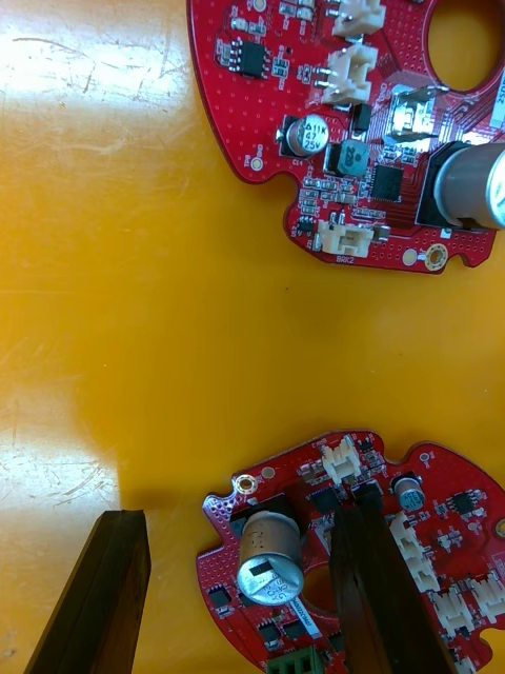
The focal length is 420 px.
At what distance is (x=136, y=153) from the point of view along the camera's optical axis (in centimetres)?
8.5

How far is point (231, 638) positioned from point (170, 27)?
0.161 meters

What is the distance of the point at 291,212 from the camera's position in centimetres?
7.9

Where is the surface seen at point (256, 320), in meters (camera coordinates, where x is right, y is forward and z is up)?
(0.003, 0.099, 0.001)

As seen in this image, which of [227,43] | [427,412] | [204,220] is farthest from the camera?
[427,412]

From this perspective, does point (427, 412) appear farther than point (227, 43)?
Yes

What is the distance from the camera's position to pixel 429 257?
0.297 feet

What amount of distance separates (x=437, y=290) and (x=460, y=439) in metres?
0.045

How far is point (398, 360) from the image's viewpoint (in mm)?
106

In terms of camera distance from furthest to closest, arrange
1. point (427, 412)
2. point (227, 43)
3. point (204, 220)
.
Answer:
point (427, 412)
point (204, 220)
point (227, 43)

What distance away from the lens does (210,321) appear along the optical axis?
0.320 feet

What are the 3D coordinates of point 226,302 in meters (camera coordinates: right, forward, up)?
(-0.004, 0.097, 0.006)

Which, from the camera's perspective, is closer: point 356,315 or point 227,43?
point 227,43

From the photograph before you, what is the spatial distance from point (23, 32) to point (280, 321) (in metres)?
0.077

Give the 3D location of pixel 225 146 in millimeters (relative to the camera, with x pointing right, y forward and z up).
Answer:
(-3, 73, 32)

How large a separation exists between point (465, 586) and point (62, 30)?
0.165 metres

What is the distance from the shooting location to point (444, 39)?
0.274ft

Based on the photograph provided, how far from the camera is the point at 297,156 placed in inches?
2.97

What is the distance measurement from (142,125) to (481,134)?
2.76 inches

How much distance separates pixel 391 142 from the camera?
0.080 m

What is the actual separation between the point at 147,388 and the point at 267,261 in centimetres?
4.2

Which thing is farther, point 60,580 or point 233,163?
point 60,580

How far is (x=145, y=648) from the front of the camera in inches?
4.98
